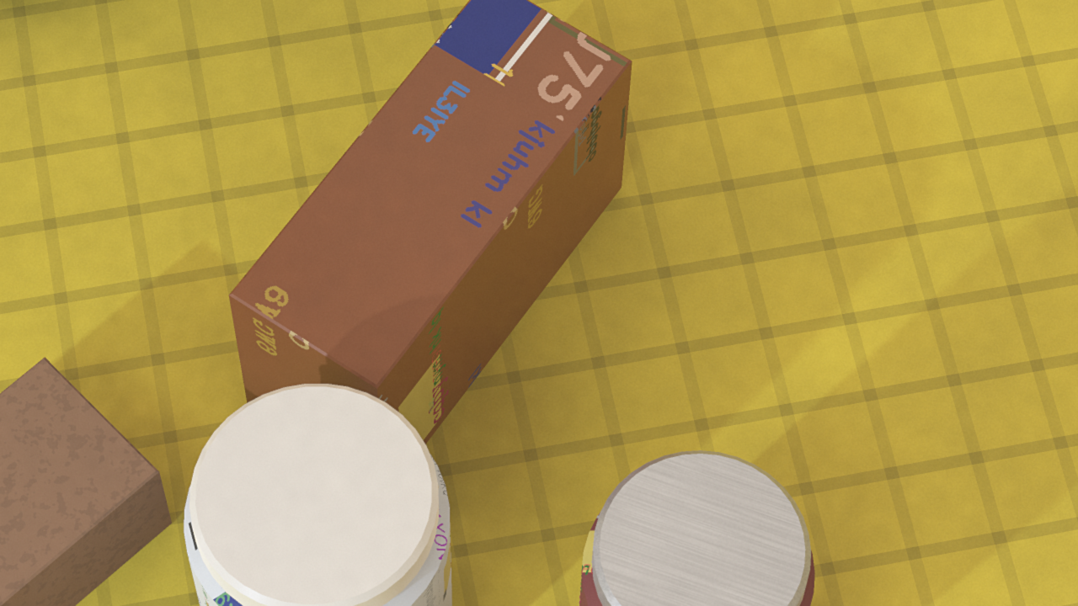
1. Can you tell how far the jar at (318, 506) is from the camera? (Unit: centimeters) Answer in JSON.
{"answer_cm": 93.1}
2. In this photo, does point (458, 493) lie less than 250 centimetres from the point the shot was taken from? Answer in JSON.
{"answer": true}
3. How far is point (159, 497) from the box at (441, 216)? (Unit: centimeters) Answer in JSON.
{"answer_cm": 13.8}
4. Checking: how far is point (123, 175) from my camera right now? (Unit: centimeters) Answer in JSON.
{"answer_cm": 111.8}
